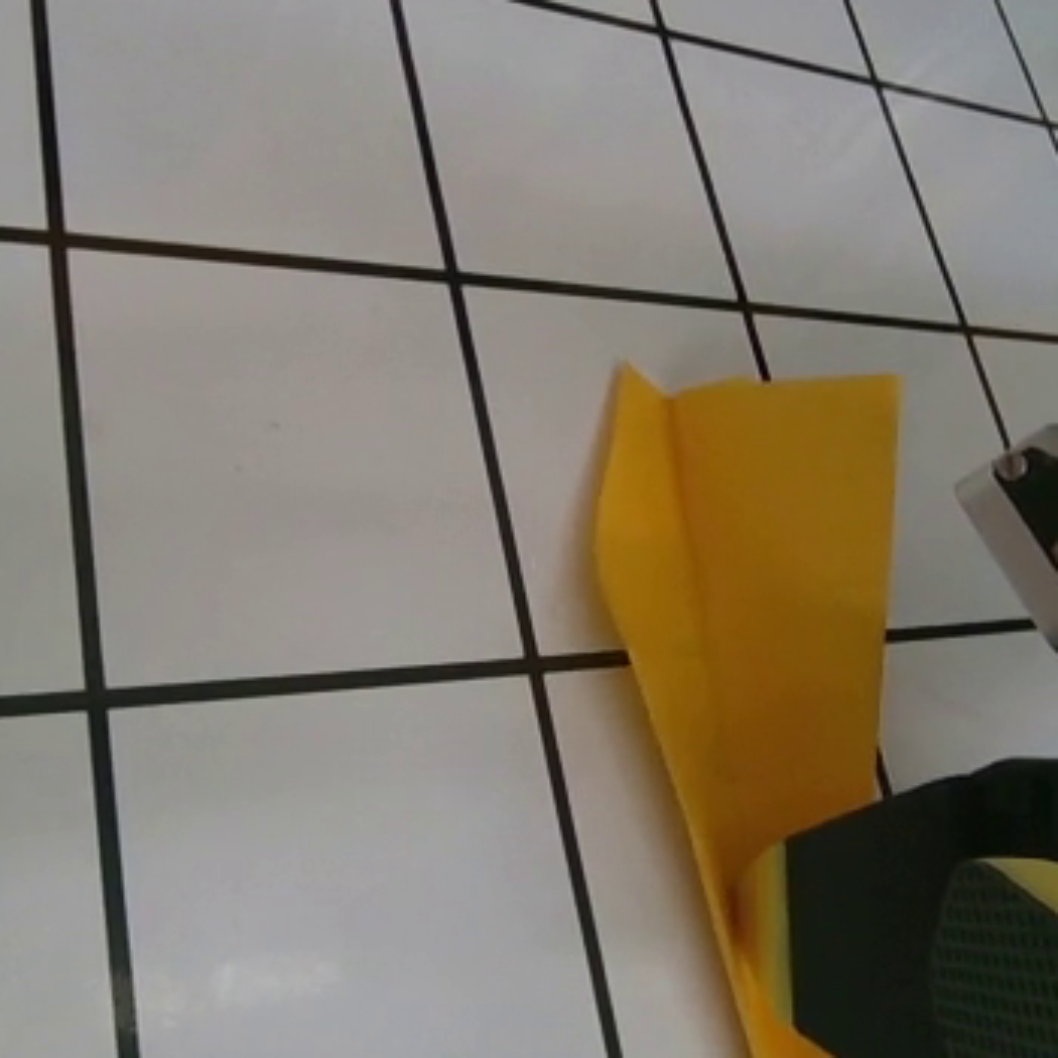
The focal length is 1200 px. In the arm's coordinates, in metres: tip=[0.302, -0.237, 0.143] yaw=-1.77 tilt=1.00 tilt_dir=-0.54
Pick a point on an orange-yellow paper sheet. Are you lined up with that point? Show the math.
Orange-yellow paper sheet: at (745, 515)
Spot straight below the gripper: (27, 986)
Gap right in the image ≈ 0.162 m
Gap up in the image ≈ 0.113 m
Image right, in the arm's axes = (cos(yaw), sin(yaw)) = (cos(-1.77), sin(-1.77)) = (-0.198, -0.980)
Image up, in the arm's axes = (-sin(yaw), cos(yaw)) = (0.980, -0.198)
Move = gap right × image right + gap up × image up = 0.162 × (-0.198, -0.980) + 0.113 × (0.980, -0.198) = (0.079, -0.181) m
New position = tip + move = (0.302, -0.237) + (0.079, -0.181) = (0.381, -0.418) m
Length of the move = √(0.079² + (-0.181)²) = 0.197 m
Lined up (within 0.02 m)? 0.197 ≥ 0.02, so no
